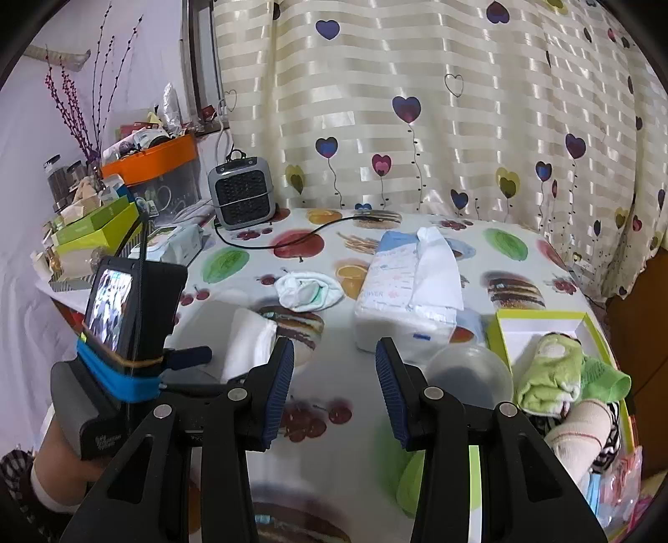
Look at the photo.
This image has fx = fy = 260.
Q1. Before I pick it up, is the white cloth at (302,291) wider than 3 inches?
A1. No

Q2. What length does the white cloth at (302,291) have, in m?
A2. 0.069 meters

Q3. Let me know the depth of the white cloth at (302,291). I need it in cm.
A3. 26.4 centimeters

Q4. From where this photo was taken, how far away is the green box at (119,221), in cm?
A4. 42.7 centimeters

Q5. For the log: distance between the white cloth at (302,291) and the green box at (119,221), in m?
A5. 0.506 meters

